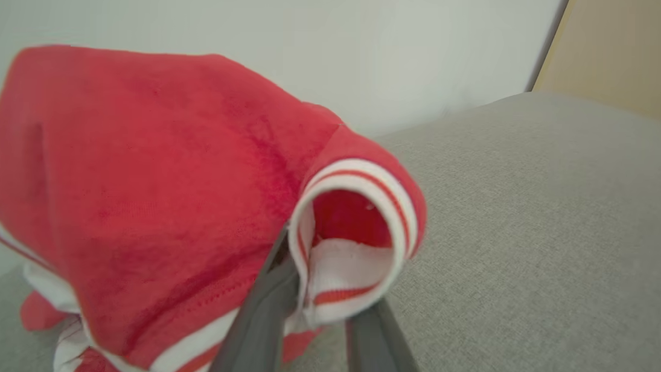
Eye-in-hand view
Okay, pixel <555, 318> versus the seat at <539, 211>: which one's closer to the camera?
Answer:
Pixel <555, 318>, by the look of it.
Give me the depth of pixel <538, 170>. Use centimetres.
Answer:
Its depth is about 26.4 cm.
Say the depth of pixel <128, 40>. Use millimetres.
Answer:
Around 273 mm.
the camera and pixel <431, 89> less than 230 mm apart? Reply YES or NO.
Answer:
NO.
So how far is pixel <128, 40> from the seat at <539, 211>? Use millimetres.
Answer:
My estimate is 378 mm.
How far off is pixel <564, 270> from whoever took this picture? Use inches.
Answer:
Approximately 6.4 in.
